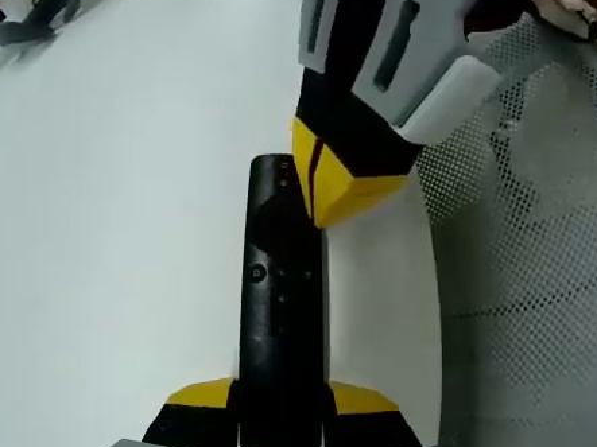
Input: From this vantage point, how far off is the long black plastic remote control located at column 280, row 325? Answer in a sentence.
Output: The z-distance from the camera to the long black plastic remote control located at column 280, row 325 is 119 mm.
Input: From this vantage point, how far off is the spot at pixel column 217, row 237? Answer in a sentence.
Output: The z-distance from the camera to the spot at pixel column 217, row 237 is 146 mm.
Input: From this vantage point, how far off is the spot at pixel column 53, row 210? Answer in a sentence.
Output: The z-distance from the camera to the spot at pixel column 53, row 210 is 138 mm.
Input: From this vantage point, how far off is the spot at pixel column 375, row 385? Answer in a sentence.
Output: The z-distance from the camera to the spot at pixel column 375, row 385 is 124 mm.
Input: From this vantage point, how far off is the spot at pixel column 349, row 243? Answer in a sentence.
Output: The z-distance from the camera to the spot at pixel column 349, row 243 is 153 mm.
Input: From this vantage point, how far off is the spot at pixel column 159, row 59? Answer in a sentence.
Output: The z-distance from the camera to the spot at pixel column 159, row 59 is 204 mm.
